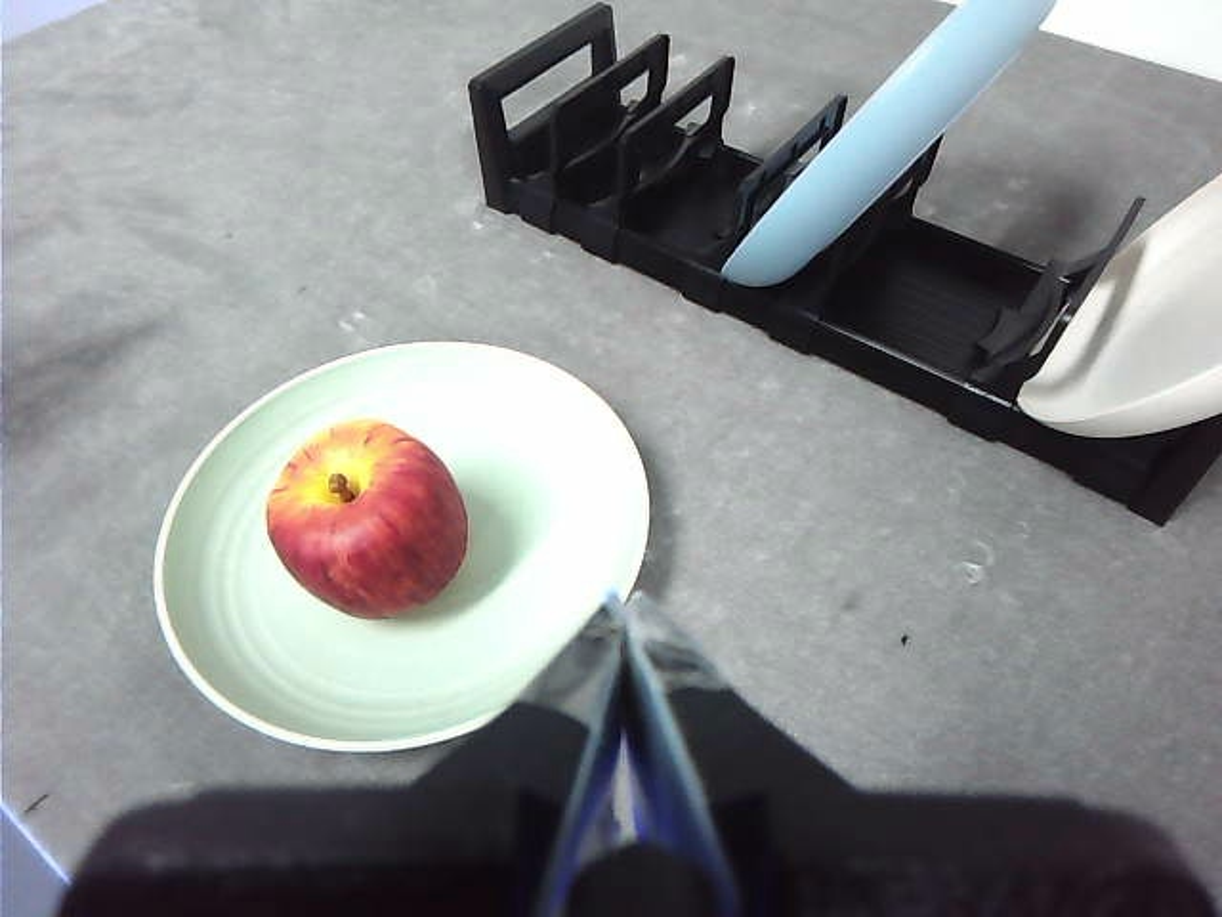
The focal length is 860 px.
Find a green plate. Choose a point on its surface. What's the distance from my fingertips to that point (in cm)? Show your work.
Where the fingertips would meet: at (625, 622), depth ≈ 13.4 cm
Green plate: at (545, 463), depth ≈ 40.2 cm
Ahead = object depth − fingertip depth = 40.2 − 13.4 = 26.8 cm
Right of the fingertips ≈ -3.8 cm
Down from the fingertips ≈ -2.3 cm
Straight-line distance = √(ahead² + right² + down²) = √(26.8² + (-3.8)² + (-2.3)²) = 27.2 cm
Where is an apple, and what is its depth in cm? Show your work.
Location: (367, 514)
Edges: (298, 449), (440, 591)
Size in the image = √((440 − 298)² + (591 − 449)²) = 201 px
Actual size ≈ 7.5 cm
Depth = focal length × actual size / size in the image = 860 × 7.5 / 201 = 32.1 cm
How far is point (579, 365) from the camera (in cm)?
44.4
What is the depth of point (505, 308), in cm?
47.0
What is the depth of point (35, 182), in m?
0.543
